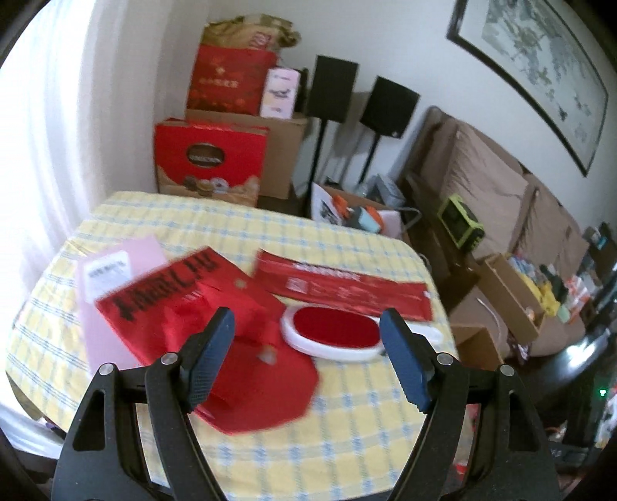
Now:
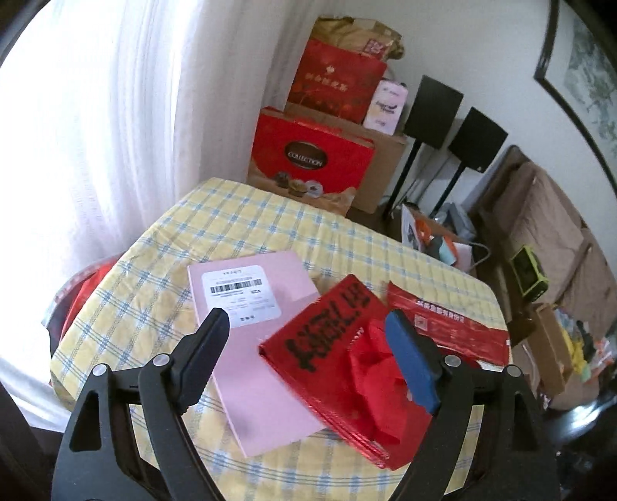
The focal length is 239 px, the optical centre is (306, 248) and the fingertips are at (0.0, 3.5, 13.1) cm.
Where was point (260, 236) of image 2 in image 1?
[144, 232]
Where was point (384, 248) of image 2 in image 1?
[263, 221]
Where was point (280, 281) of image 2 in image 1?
[139, 260]
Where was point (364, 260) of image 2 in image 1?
[238, 235]
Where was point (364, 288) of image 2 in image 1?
[216, 257]
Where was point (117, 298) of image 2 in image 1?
[42, 301]
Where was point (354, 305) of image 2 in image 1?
[198, 270]
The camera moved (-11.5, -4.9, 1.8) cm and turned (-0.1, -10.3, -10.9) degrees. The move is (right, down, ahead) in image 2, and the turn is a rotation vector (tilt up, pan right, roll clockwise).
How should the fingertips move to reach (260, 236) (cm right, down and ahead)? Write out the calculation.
Same point in image 1: (144, 232)
Lens distortion: too large to triangulate
Estimated depth ≈ 31.4 cm
Right of the camera = (x - centre x) × depth / focal length = (260 - 306) × 31.4 / 239 = -6.0 cm
Down from the camera = (y - centre y) × depth / focal length = (236 - 248) × 31.4 / 239 = -1.6 cm
Offset = (right, down, depth) - fingertips = (-6.0, -1.6, 31.4) - (0.0, 3.5, 13.1) = (-6.0, -5.1, 18.3) cm
Would the fingertips close on that exact spot? no
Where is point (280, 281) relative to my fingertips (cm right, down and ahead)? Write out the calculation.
Same point in image 1: (139, 260)
Lens distortion: too large to triangulate
Estimated depth ≈ 22.2 cm
Right of the camera = (x - centre x) × depth / focal length = (280 - 306) × 22.2 / 239 = -2.4 cm
Down from the camera = (y - centre y) × depth / focal length = (281 - 248) × 22.2 / 239 = 3.1 cm
Offset = (right, down, depth) - fingertips = (-2.4, 3.1, 22.2) - (0.0, 3.5, 13.1) = (-2.4, -0.4, 9.1) cm
Would the fingertips close on that exact spot? no
